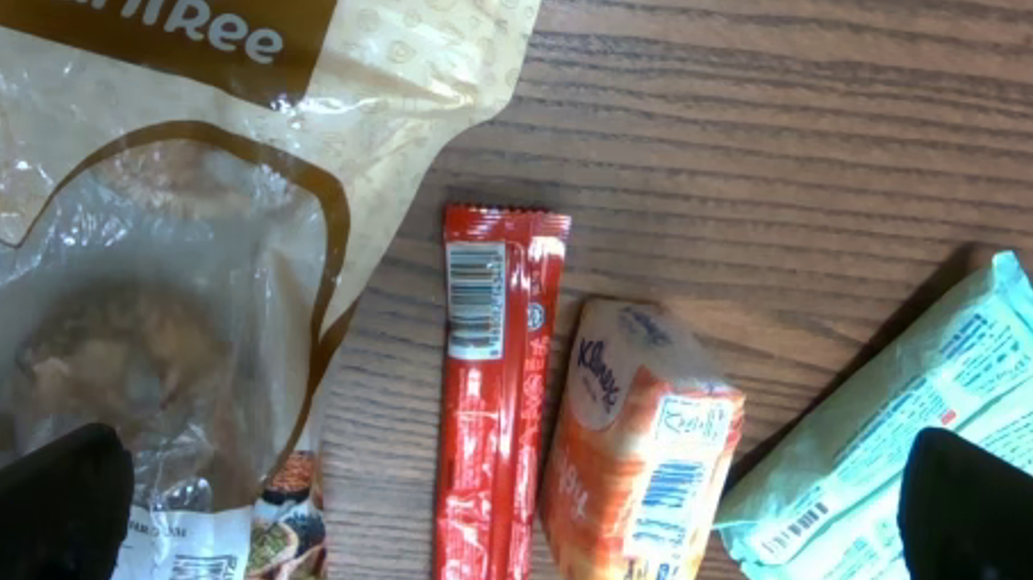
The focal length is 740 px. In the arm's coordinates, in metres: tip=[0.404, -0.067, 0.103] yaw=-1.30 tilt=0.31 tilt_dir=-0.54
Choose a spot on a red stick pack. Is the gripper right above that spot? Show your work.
Red stick pack: at (501, 242)
Going straight down, the gripper lands at: (409, 235)
Error right in the picture: about 0.023 m
Error up in the picture: about -0.001 m
Picture right, in the arm's axes = (cos(yaw), sin(yaw)) = (cos(-1.30), sin(-1.30)) = (0.267, -0.964)
Picture up, in the arm's axes = (-sin(yaw), cos(yaw)) = (0.964, 0.267)
Move = error right * picture right + error up * picture up = 0.023 * (0.267, -0.964) + (-0.001) * (0.964, 0.267) = (0.005, -0.022) m
New position = tip + move = (0.404, -0.067) + (0.005, -0.022) = (0.409, -0.089) m
Length of the move = sqrt(0.005^2 + (-0.022)^2) = 0.023 m
Lined up (within 0.02 m)? 0.023 >= 0.02, so no
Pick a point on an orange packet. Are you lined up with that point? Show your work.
Orange packet: at (649, 428)
Going straight down, the gripper lands at: (409, 235)
Error right in the picture: about 0.048 m
Error up in the picture: about -0.035 m
Picture right, in the arm's axes = (cos(yaw), sin(yaw)) = (cos(-1.30), sin(-1.30)) = (0.267, -0.964)
Picture up, in the arm's axes = (-sin(yaw), cos(yaw)) = (0.964, 0.267)
Move = error right * picture right + error up * picture up = 0.048 * (0.267, -0.964) + (-0.035) * (0.964, 0.267) = (-0.021, -0.056) m
New position = tip + move = (0.404, -0.067) + (-0.021, -0.056) = (0.383, -0.123) m
Length of the move = sqrt((-0.021)^2 + (-0.056)^2) = 0.060 m
Lined up (within 0.02 m)? 0.060 >= 0.02, so no
